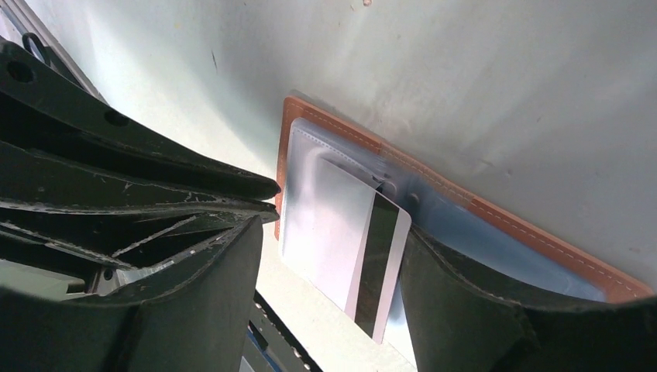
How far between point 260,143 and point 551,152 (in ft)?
0.498

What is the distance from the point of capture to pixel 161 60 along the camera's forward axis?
0.816 ft

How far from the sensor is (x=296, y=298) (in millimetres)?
251

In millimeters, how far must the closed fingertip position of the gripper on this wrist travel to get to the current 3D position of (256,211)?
37

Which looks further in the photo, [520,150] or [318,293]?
[318,293]

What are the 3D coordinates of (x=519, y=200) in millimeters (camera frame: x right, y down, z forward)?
(65, 5, 115)

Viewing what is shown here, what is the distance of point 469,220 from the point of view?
0.423 ft

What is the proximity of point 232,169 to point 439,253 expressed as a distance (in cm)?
10.7

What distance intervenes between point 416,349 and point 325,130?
0.100 m

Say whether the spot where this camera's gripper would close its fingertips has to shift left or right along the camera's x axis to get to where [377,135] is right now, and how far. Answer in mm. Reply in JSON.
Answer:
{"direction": "right", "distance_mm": 22}

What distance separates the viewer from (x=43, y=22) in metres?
0.419

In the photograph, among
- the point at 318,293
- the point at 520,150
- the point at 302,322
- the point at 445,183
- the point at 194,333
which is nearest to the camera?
the point at 194,333

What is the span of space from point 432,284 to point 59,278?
6.40 inches

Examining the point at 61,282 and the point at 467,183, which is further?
the point at 61,282

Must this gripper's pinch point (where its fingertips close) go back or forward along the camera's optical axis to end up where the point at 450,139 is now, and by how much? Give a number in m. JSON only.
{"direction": "back", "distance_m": 0.026}

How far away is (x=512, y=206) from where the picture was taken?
117 mm

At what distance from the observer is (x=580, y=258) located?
0.107m

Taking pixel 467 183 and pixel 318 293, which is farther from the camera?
pixel 318 293

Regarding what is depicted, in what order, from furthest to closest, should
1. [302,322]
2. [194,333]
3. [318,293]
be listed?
[302,322] → [318,293] → [194,333]

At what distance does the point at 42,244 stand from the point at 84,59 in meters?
0.314

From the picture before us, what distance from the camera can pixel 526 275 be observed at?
0.396 feet

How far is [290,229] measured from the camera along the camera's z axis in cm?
19.6

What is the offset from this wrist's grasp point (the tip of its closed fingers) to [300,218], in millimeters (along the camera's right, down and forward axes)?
(-16, 1, 36)

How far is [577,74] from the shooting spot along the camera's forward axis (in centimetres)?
9.1

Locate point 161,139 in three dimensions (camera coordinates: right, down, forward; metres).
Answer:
(-0.077, -0.021, 0.150)

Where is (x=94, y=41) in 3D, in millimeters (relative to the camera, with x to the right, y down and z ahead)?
(-235, -143, 327)

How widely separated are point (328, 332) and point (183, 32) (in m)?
0.225
